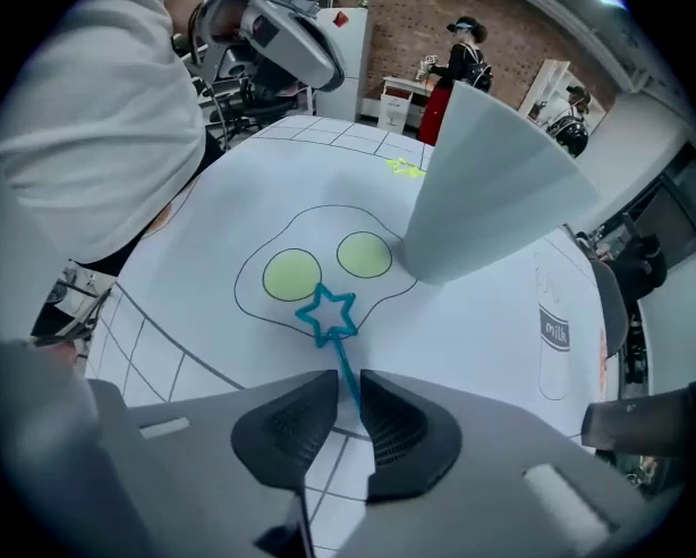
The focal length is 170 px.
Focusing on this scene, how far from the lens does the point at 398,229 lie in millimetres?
157

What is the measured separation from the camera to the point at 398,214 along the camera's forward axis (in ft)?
0.55

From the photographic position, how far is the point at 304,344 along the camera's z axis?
0.11 m

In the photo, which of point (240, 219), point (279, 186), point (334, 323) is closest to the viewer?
point (334, 323)

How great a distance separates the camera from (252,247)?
14.0cm

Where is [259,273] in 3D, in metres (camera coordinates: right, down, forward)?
(-0.072, -0.005, 0.130)

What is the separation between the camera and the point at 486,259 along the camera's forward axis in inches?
3.25

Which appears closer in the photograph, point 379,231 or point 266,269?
point 266,269

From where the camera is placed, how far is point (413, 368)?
0.11m

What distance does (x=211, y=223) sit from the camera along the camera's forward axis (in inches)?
5.89

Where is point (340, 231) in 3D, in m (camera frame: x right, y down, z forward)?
(-0.007, -0.043, 0.152)

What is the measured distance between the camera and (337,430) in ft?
0.29

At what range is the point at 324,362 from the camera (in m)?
0.11

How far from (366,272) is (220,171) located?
25.4 cm

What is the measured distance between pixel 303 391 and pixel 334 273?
86 millimetres

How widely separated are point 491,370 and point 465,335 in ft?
0.13

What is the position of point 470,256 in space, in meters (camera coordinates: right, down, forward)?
(0.071, -0.013, 0.085)

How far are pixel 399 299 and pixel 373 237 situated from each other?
0.06m

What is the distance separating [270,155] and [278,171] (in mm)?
52

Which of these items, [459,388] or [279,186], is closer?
[459,388]

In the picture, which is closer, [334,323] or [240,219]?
[334,323]

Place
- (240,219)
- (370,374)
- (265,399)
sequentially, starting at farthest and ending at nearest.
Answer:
(240,219)
(370,374)
(265,399)

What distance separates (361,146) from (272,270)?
0.23m
